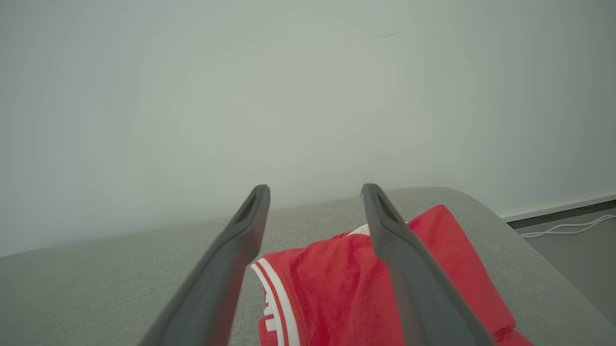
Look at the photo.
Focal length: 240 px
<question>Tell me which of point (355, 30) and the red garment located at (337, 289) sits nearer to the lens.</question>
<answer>The red garment located at (337, 289).</answer>
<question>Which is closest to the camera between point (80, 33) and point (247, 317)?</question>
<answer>Point (247, 317).</answer>
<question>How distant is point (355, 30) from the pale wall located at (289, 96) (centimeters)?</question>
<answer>Approx. 15.4 centimeters.</answer>
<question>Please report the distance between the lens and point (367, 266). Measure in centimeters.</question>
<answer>Approx. 21.3 centimeters.</answer>
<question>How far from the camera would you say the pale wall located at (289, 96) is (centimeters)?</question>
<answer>Approx. 43.2 centimeters.</answer>
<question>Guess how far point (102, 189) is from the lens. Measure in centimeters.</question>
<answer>Approx. 51.1 centimeters.</answer>
